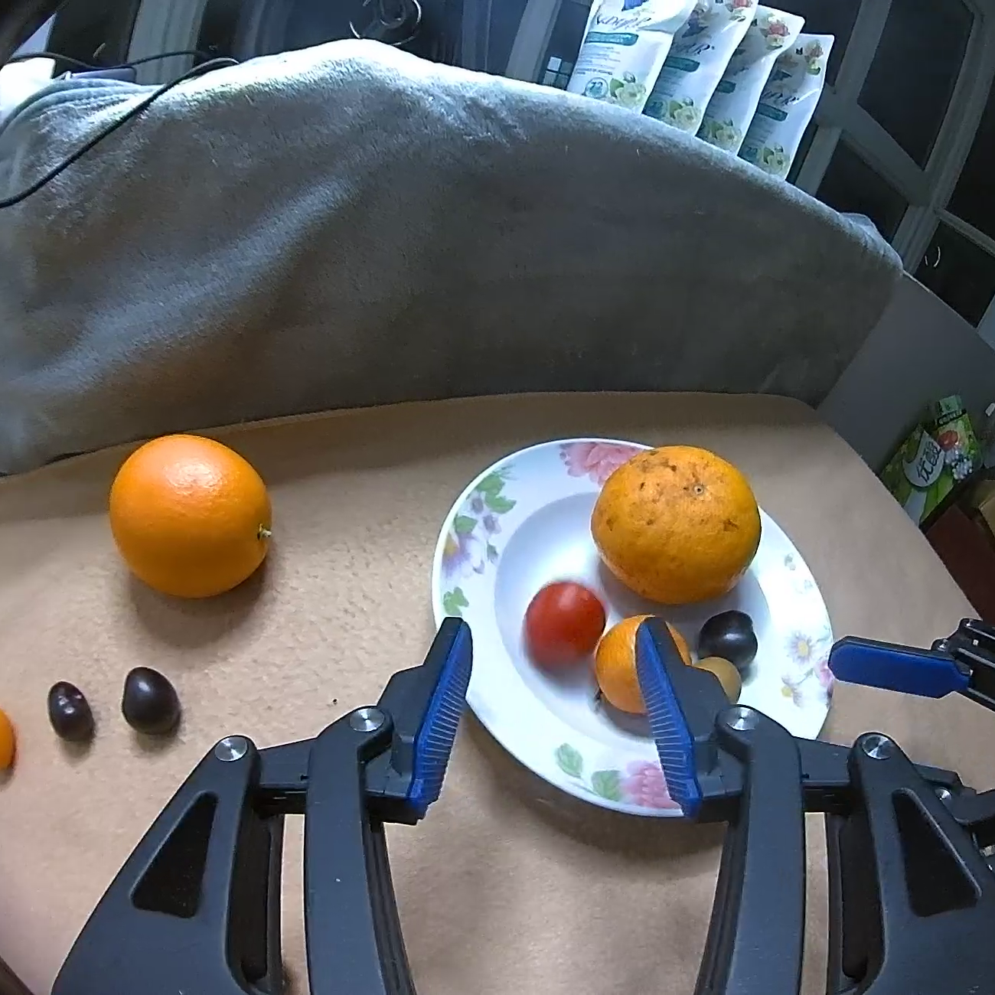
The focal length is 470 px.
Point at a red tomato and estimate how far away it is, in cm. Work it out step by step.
Position in the image: (563, 621)
Opposite edges: (564, 582), (564, 663)
Span in pixels = 663 - 582 = 81 px
Actual span: about 3.0 cm
Distance from the camera = focal length * actual span / span in pixels = 470 * 3.0 / 81 = 17.4 cm
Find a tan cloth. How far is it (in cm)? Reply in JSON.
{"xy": [295, 673], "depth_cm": 15.2}
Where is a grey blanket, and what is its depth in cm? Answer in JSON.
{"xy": [410, 252], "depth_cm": 17.4}
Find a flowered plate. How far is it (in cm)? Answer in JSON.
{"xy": [517, 529], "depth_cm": 20.5}
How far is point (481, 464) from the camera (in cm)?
24.1
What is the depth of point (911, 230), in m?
1.20
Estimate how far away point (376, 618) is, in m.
0.18
